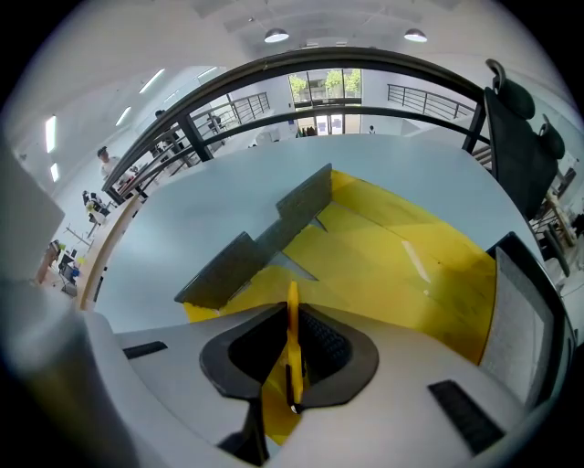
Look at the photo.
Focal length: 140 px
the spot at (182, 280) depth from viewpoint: 15 cm
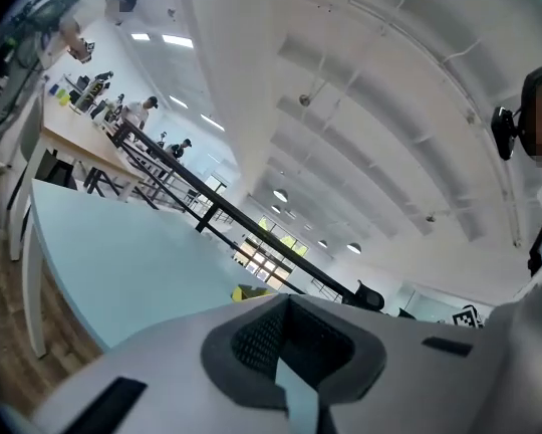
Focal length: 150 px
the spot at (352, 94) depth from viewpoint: 184 cm
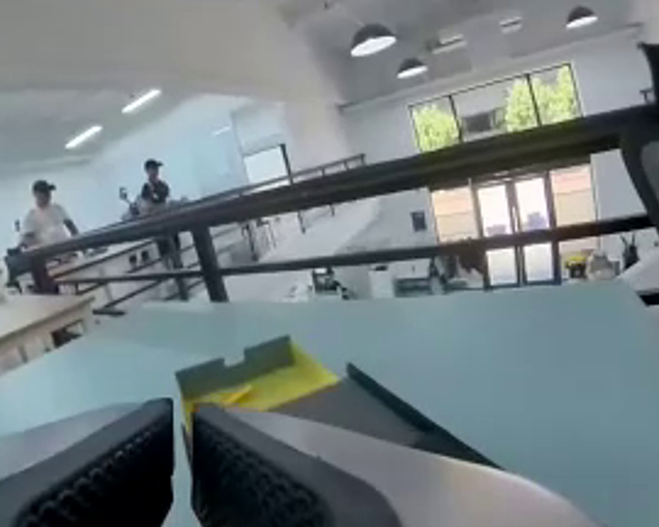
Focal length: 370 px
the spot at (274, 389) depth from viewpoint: 53 cm
